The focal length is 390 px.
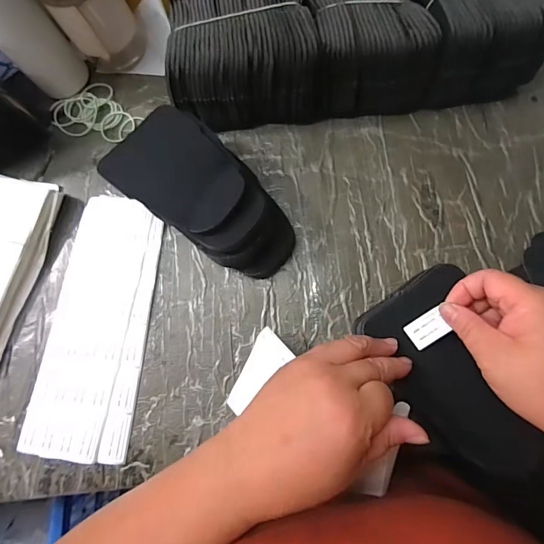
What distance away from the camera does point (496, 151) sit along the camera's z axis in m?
0.42

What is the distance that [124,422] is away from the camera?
408 mm

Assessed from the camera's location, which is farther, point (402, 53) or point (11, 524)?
point (11, 524)

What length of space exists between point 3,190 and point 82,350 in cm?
20.3

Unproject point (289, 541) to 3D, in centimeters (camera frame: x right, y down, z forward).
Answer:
(1.2, 15.9, 25.6)

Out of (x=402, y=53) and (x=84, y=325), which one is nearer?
(x=402, y=53)

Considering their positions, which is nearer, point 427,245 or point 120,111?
point 427,245

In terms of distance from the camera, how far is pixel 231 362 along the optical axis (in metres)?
0.41

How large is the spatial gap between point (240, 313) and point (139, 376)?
11.7cm

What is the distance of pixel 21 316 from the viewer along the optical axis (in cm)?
44.3

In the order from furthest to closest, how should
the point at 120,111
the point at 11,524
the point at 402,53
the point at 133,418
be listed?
the point at 11,524, the point at 120,111, the point at 133,418, the point at 402,53

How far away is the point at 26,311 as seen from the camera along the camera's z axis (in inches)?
17.49

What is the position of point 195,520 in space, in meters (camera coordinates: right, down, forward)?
(-0.044, 0.144, 0.254)

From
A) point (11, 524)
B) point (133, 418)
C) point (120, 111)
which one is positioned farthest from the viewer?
point (11, 524)

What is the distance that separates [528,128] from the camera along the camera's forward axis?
41.9 cm

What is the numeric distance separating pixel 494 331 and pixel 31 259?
17.83 inches

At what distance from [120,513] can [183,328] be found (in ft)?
0.56

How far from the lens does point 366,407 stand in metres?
0.25

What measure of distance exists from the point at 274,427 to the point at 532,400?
16.0 centimetres

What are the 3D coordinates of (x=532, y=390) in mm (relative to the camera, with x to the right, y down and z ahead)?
(160, 71, 244)

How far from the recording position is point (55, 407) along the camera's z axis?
41.6 centimetres

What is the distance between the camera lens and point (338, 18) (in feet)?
1.19

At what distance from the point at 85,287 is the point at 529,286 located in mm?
416
